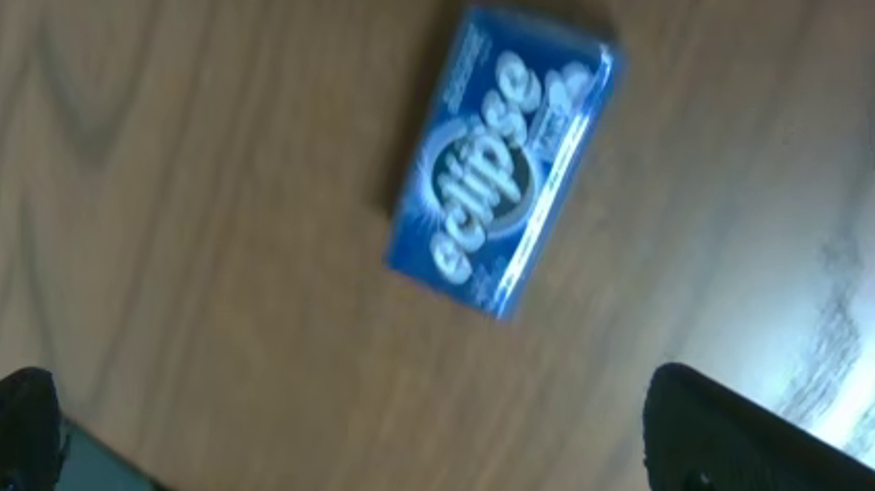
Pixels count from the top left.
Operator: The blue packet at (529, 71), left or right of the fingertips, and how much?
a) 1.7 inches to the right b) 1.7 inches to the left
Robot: a) 1.7 inches to the right
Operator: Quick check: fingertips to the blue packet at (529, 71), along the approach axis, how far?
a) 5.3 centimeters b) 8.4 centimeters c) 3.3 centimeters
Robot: b) 8.4 centimeters
